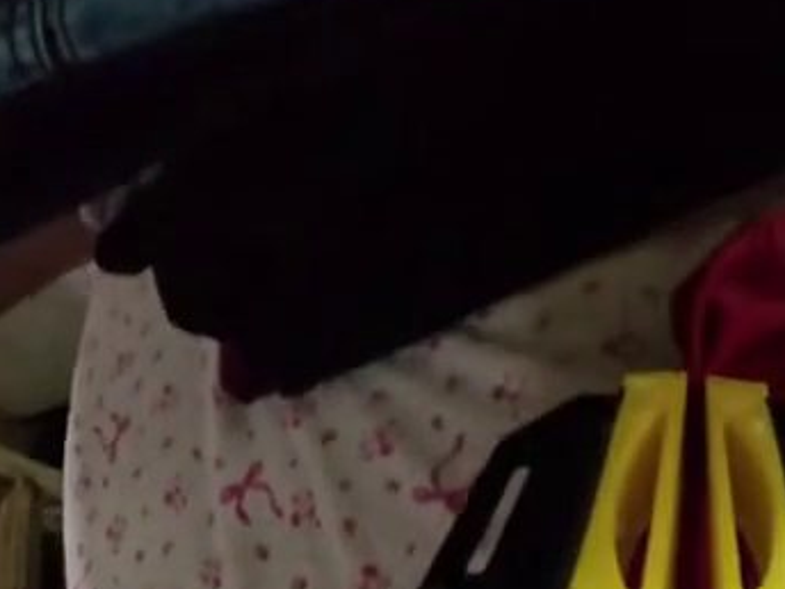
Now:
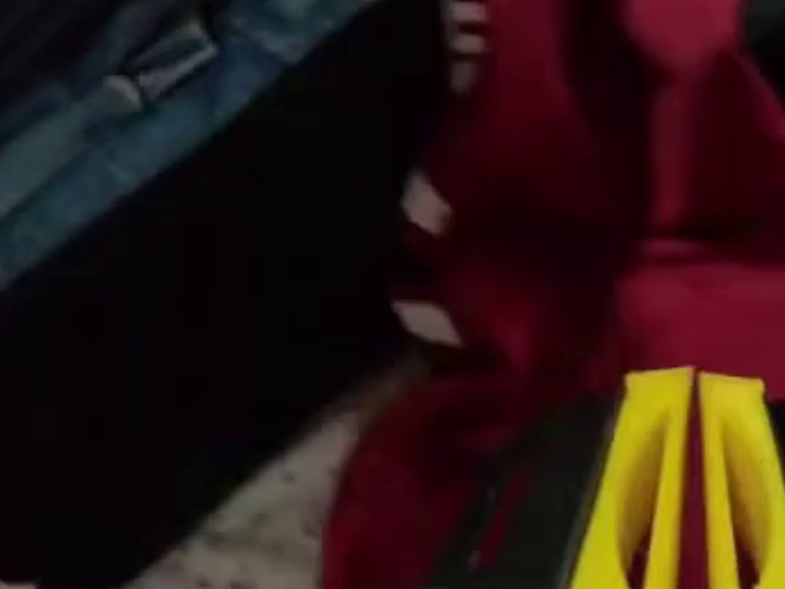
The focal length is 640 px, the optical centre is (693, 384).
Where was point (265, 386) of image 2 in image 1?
[610, 180]
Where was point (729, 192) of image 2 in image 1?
out of view
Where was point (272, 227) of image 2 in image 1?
[710, 8]
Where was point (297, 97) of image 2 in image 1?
out of view
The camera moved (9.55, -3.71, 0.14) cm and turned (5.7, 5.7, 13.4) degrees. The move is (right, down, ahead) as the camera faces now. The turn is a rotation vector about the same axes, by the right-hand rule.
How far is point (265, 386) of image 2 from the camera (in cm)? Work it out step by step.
Match in image 1: (610, 180)
Lens distortion: too large to triangulate
Depth ≈ 20.3 cm
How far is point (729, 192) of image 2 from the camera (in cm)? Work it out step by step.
Match in image 1: out of view, so can't triangulate
Depth ≈ 22.3 cm
